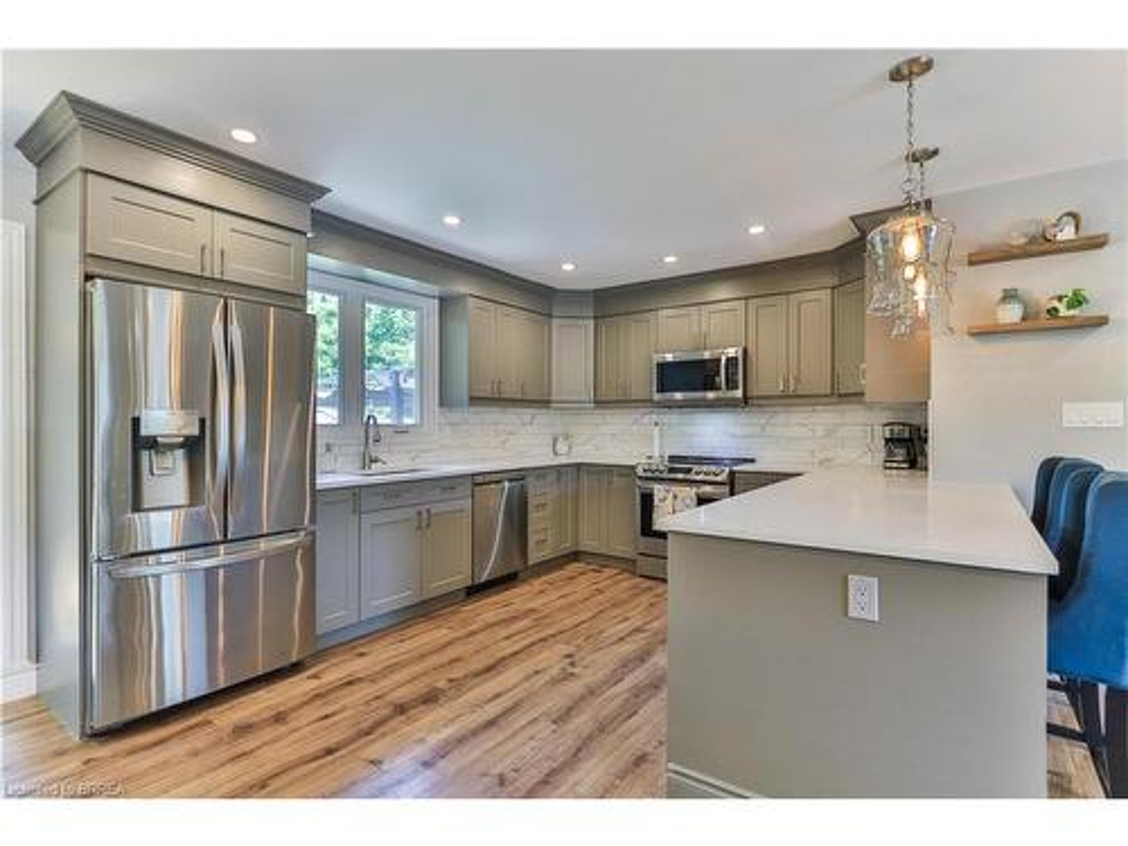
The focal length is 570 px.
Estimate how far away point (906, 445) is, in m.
3.658
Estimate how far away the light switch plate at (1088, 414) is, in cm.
267.3
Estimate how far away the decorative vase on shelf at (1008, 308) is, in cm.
280.5
